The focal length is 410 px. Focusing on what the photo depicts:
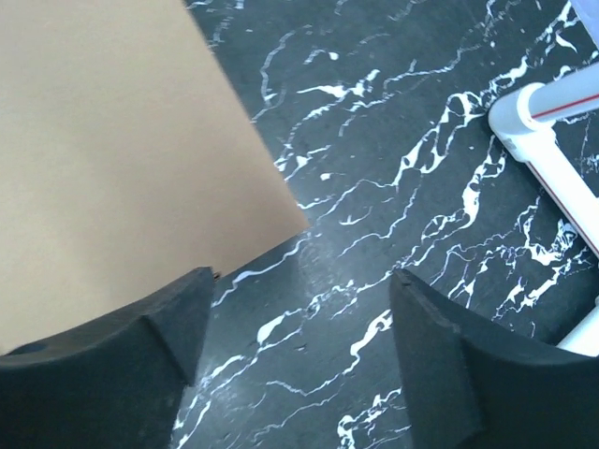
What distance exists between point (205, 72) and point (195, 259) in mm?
107

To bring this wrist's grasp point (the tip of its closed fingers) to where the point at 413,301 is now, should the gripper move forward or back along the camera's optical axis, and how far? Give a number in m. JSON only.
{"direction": "back", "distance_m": 0.042}

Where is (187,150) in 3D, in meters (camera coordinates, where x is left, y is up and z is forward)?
(0.063, 0.042, 0.235)

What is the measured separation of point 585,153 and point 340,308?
252 millimetres

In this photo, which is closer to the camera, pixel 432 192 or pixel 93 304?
pixel 93 304

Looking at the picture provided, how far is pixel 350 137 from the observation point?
1.015ft

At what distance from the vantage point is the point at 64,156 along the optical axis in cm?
22.6

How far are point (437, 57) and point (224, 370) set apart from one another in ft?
0.960

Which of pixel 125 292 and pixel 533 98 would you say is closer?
pixel 125 292

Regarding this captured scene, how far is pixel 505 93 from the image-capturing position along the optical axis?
325mm

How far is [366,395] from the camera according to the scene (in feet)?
1.045

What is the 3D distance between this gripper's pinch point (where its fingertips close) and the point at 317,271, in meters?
0.162

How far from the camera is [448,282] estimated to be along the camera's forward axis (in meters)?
0.324

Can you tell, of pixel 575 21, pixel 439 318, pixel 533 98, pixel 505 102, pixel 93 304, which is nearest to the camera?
pixel 439 318

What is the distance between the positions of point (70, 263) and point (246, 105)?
156 mm

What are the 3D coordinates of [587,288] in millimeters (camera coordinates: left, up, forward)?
(-254, -57, 342)

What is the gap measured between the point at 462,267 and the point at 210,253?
0.206m

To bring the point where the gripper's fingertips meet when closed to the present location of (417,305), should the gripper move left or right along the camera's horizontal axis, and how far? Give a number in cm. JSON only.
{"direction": "right", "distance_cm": 3.1}

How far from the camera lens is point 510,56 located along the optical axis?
0.324m

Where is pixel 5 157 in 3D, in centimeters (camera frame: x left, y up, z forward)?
(15.6, 3.6, 22.2)

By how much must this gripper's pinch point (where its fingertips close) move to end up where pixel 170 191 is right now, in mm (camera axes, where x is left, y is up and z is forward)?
(73, 38, 85)

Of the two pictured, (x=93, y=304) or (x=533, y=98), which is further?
(x=533, y=98)

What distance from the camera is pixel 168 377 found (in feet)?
0.344

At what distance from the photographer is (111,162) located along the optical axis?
0.753ft

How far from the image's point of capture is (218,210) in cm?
23.9

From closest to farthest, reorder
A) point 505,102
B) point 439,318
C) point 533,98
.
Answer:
1. point 439,318
2. point 533,98
3. point 505,102

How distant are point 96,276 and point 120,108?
0.308 ft
